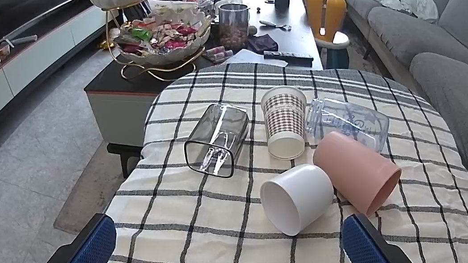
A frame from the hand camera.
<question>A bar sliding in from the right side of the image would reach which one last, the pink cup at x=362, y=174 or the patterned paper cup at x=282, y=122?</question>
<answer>the patterned paper cup</answer>
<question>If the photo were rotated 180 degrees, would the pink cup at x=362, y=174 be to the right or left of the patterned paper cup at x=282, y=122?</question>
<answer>left</answer>
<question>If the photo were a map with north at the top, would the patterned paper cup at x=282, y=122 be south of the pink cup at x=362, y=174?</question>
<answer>no</answer>
